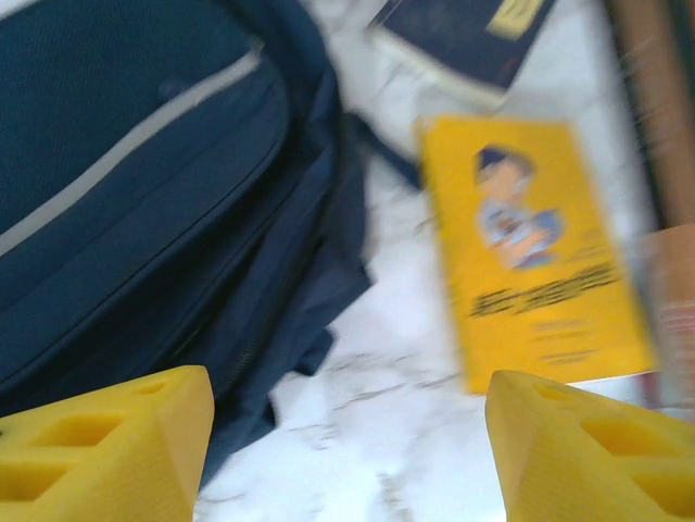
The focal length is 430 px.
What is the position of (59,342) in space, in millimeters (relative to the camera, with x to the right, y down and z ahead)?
(-123, 35, 180)

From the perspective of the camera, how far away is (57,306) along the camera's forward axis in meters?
0.185

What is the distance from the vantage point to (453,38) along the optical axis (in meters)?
0.367

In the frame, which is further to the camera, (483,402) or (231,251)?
(483,402)

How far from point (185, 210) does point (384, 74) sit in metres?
0.220

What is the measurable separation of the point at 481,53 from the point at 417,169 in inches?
5.23

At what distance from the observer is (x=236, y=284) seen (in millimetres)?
202

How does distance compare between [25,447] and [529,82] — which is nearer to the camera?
[25,447]

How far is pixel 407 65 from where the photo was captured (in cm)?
36.0

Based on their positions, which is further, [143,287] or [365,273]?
[365,273]

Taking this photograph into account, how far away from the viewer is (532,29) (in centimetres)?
37.9

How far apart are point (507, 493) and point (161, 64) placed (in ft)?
0.823

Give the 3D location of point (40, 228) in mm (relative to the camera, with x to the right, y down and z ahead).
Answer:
(-142, -14, 195)

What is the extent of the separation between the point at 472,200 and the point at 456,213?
1.9 cm

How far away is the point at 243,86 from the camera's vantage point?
0.237 metres

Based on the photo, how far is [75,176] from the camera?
0.675ft

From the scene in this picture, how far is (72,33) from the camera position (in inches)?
8.85
